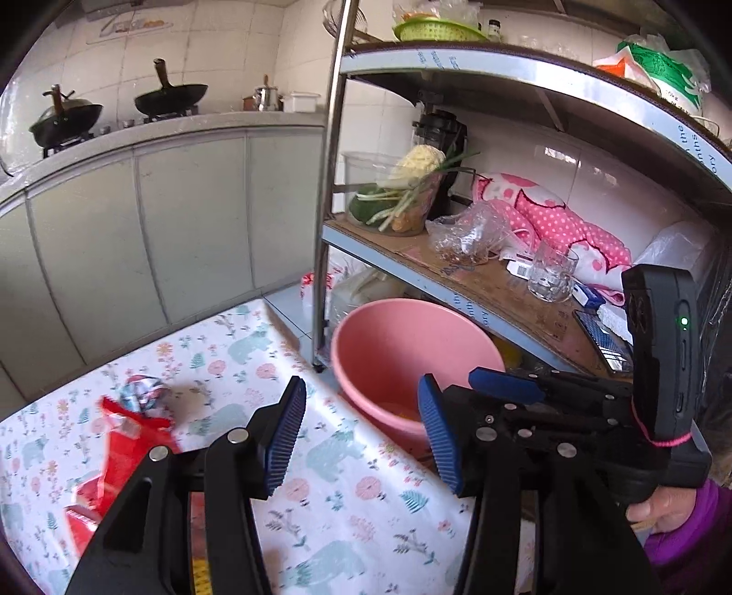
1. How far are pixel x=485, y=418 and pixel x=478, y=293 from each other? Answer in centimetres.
31.2 cm.
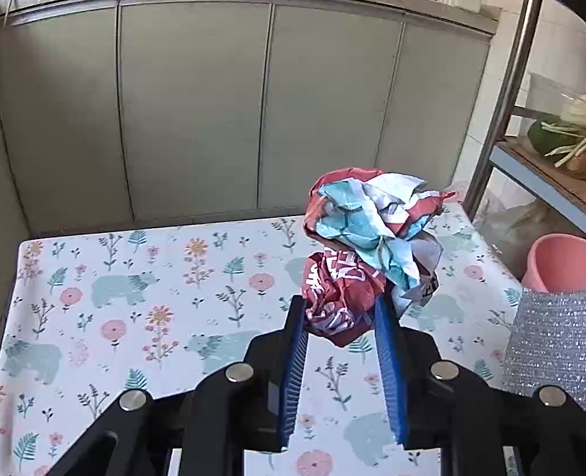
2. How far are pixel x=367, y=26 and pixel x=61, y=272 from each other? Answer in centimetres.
93.3 cm.
